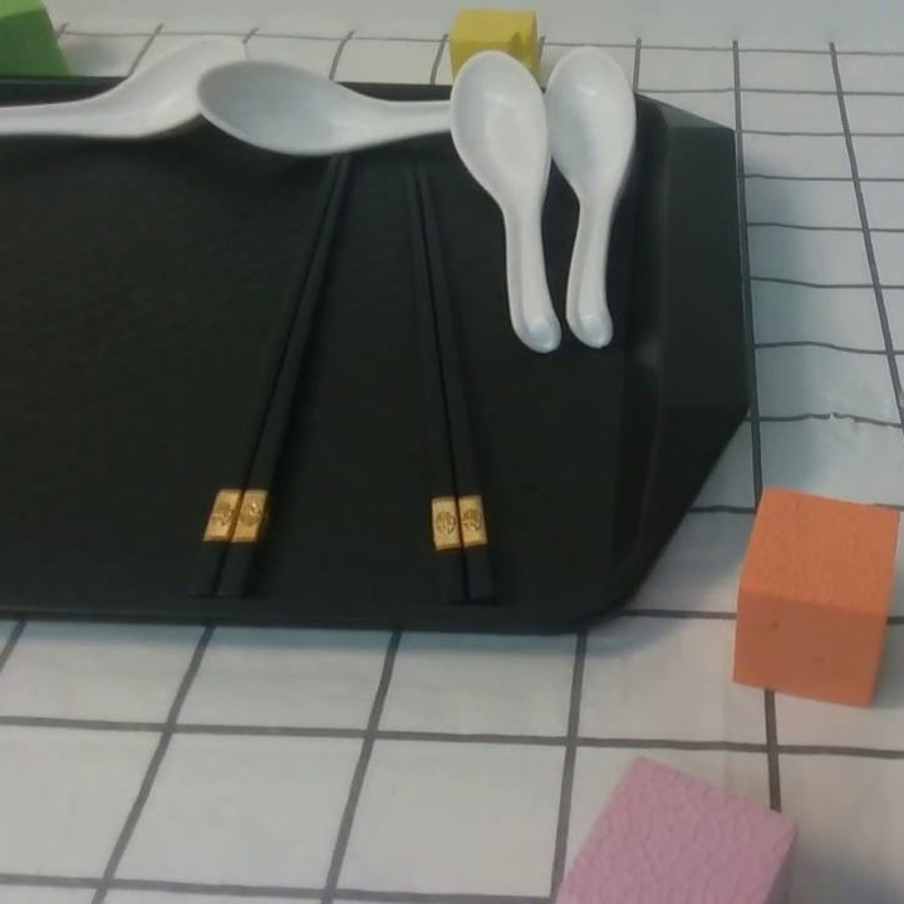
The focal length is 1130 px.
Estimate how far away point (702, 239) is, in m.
0.358
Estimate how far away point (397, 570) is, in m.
0.293
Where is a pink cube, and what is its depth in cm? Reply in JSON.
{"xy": [678, 834], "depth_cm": 20.8}
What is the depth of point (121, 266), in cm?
38.9
